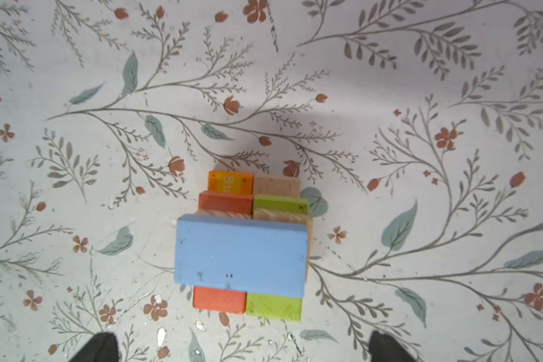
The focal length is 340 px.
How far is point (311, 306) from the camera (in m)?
0.23
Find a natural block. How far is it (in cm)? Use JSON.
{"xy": [289, 183], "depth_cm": 21.0}
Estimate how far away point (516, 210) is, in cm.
20.9
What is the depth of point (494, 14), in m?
0.21
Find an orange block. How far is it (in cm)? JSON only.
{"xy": [214, 300], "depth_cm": 18.7}
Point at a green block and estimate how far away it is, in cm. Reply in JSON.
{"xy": [269, 306], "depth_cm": 18.4}
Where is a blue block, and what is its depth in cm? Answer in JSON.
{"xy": [232, 253], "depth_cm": 15.5}
